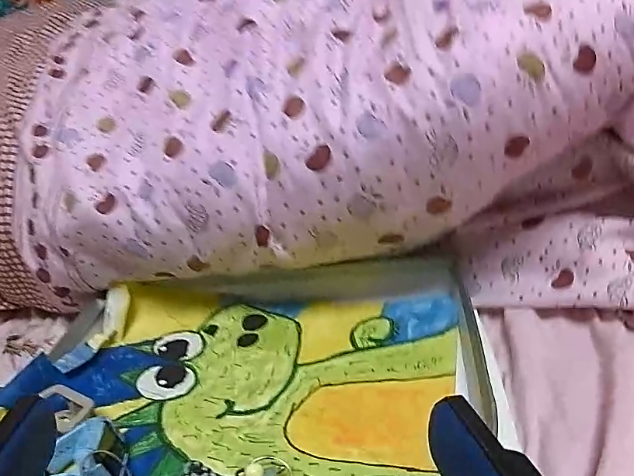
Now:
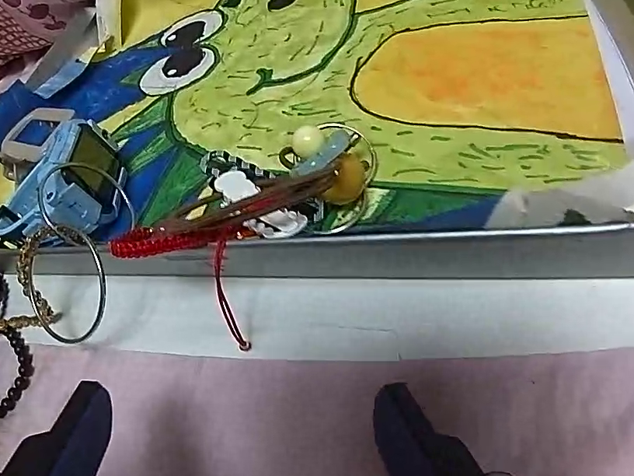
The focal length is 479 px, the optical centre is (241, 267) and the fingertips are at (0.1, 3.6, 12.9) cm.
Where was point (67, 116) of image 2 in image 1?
[88, 404]
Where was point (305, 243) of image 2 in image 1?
out of view
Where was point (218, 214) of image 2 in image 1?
out of view
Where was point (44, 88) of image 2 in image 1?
[61, 363]
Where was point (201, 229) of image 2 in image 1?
out of view
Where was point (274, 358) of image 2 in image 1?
out of view
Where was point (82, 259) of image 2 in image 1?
out of view
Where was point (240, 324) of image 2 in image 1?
out of view
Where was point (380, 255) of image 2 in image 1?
out of view
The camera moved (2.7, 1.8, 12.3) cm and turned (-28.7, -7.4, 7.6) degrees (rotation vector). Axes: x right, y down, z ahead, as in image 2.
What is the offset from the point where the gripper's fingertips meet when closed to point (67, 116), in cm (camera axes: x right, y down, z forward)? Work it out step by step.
Match in image 1: (88, 404)
Lens distortion: large, but it has little effect on this depth
With the camera's turn undone = (88, 404) rotated by (28.7, 7.4, -7.6) degrees = (160, 173)
Disparity in x = 160 - 67 = 93 px
Pixels from centre = 160 - 241 = -81 px
Depth = (focal length * move right - pixels from centre * move ahead) / disparity = (479 * 2.7 - (-81) * 12.3) / 93 = (1293.3 - (-996.3)) / 93 = 2289.6 / 93 = 24.6 cm
Right of the camera: about -9.7 cm
Down from the camera: about -8.5 cm
From the fingertips = (right, down, depth) - fingertips = (-9.7, -8.5, 24.6) - (0.1, 3.6, 12.9) = (-9.8, -12.1, 11.7) cm
Would the fingertips close on that exact spot? no
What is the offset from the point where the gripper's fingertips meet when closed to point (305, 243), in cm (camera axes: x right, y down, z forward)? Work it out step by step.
Match in image 1: out of view, so can't triangulate
Estimated depth: about 12.5 cm
Right of the camera = (x - centre x) * depth / focal length = (305 - 241) * 12.5 / 479 = 1.7 cm
Down from the camera = (y - centre y) * depth / focal length = (243 - 267) * 12.5 / 479 = -0.6 cm
From the fingertips = (right, down, depth) - fingertips = (1.7, -0.6, 12.5) - (0.1, 3.6, 12.9) = (1.6, -4.2, -0.4) cm
Would the fingertips close on that exact spot? no
